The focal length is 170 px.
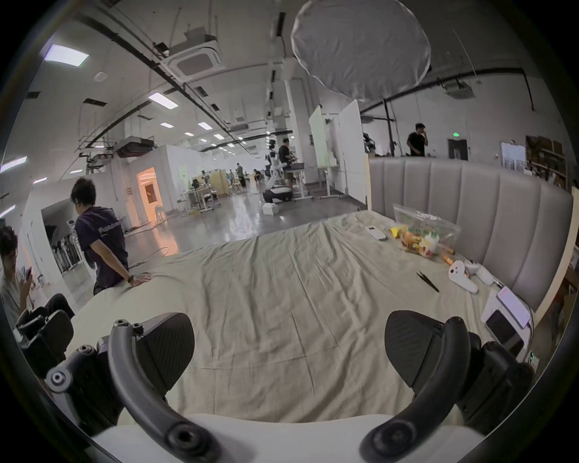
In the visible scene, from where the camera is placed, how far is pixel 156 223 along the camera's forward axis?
5.042m

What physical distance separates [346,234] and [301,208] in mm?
2538

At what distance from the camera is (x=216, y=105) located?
5.504 m

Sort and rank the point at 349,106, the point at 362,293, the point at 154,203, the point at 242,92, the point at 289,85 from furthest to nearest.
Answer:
1. the point at 154,203
2. the point at 242,92
3. the point at 289,85
4. the point at 349,106
5. the point at 362,293

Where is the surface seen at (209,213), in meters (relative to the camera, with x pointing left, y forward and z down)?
(2.398, 4.753, -0.550)

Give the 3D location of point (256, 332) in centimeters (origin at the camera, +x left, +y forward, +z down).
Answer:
(8.5, 37.9, 25.6)

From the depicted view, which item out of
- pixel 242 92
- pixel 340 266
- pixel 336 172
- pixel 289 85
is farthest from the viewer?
pixel 242 92

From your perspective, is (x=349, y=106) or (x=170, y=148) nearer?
(x=349, y=106)

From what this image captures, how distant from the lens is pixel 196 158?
632.1 centimetres

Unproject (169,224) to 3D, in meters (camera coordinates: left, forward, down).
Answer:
(3.838, 4.568, -0.220)

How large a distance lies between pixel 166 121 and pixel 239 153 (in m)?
3.565

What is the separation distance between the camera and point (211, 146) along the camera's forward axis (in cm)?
632.3

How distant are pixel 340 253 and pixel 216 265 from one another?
555 mm

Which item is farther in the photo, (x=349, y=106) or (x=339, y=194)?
(x=339, y=194)

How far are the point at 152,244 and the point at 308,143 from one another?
5418 millimetres

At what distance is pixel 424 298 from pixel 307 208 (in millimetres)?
2956

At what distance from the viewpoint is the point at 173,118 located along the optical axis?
15.854 ft

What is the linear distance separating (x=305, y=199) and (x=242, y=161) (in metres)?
4.167

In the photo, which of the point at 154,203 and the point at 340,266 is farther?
the point at 154,203

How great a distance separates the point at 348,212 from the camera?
2660 millimetres

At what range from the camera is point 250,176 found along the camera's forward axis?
6451 mm

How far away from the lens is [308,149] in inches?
206.87

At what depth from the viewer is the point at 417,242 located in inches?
19.59
